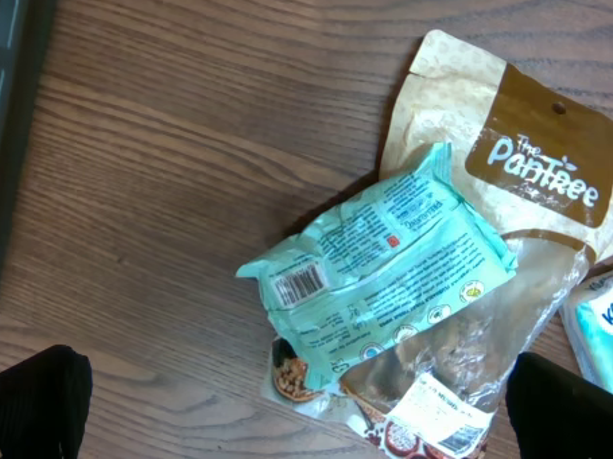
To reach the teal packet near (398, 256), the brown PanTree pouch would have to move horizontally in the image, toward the left.
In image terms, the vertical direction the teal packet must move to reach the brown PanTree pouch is up.
